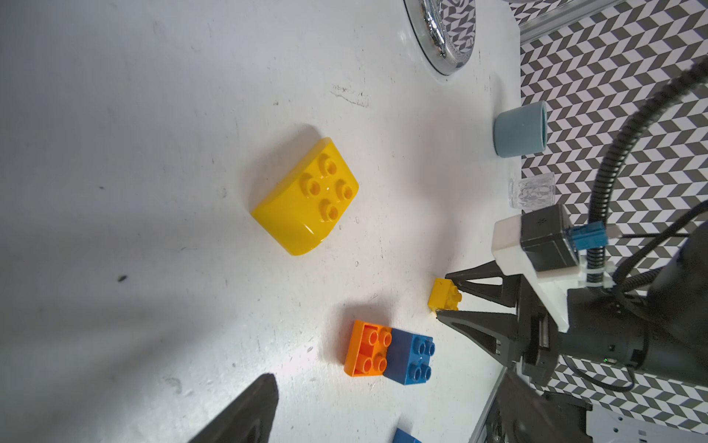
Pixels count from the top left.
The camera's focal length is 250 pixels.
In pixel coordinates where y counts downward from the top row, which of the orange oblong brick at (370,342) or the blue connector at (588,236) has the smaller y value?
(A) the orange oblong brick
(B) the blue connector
B
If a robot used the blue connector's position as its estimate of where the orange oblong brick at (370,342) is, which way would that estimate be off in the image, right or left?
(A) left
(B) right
B
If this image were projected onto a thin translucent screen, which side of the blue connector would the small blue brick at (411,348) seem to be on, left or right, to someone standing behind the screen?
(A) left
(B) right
B
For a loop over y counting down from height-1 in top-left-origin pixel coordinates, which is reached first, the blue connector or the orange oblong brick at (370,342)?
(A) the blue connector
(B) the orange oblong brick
B
